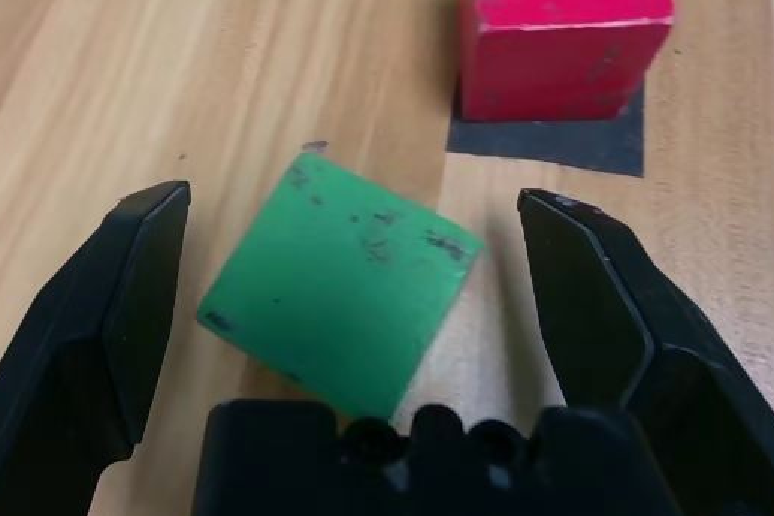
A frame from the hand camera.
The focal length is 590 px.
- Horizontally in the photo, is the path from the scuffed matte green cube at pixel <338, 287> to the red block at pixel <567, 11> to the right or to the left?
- Right.
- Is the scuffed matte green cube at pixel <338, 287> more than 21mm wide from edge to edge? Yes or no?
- Yes.
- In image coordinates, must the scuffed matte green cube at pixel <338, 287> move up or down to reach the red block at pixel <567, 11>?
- Up.
